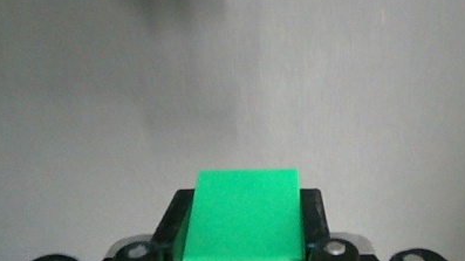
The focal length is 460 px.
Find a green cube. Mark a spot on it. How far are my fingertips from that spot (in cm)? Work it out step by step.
Where the fingertips would meet: at (249, 235), depth ~ 16.4 cm
Green cube: at (244, 258), depth ~ 12.6 cm
Ahead = object depth - fingertip depth = 12.6 - 16.4 = -3.8 cm
Right of the fingertips ~ 0.1 cm
Down from the fingertips ~ -0.8 cm
Total distance = sqrt(ahead**2 + right**2 + down**2) = sqrt((-3.8)**2 + 0.1**2 + (-0.8)**2) = 3.9 cm
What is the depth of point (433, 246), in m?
0.357
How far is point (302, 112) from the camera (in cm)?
24.8
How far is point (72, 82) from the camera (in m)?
0.211
